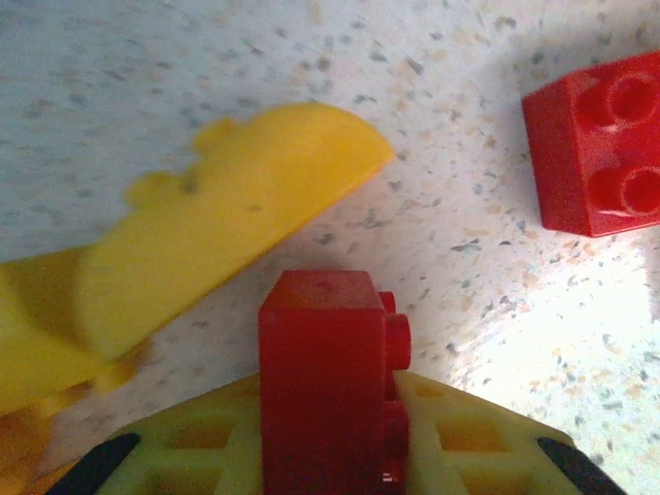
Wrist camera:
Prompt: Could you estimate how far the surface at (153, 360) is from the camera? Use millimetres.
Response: 105 millimeters

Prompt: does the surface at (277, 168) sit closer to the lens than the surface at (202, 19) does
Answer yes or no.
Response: yes

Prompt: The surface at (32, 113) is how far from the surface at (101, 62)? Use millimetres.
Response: 22 millimeters

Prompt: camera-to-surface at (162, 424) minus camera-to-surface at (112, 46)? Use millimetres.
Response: -28 millimeters

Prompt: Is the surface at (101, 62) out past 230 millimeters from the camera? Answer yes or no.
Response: no

